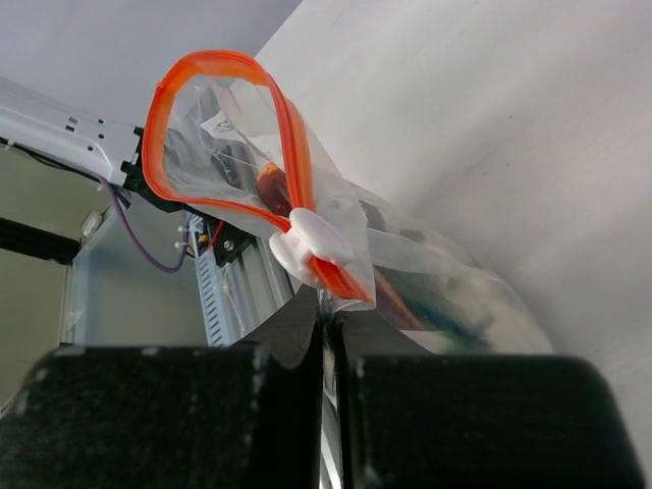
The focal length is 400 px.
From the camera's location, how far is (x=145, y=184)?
46.7cm

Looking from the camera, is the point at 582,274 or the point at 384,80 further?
the point at 384,80

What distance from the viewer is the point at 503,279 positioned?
0.31m

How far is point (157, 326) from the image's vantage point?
605 millimetres

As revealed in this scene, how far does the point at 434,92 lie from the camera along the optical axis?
1.387 ft

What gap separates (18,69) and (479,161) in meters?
0.72

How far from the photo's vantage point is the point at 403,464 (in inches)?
1.50

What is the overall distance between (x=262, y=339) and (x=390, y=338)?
2.9 centimetres

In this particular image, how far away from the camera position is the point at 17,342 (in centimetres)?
119.2

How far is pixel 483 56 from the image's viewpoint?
40.0cm

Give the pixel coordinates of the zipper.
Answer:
(224,61)

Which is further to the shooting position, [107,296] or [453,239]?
[107,296]

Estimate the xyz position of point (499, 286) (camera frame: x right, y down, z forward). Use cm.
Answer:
(13.1, 5.1, 30.5)

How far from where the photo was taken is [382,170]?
42.9 cm

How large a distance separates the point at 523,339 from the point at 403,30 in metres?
0.39

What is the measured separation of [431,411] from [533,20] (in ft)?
1.43

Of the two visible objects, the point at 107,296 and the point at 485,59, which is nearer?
the point at 485,59

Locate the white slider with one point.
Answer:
[311,245]

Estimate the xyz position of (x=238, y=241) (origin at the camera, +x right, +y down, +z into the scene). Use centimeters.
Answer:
(-12.3, 2.6, 53.3)
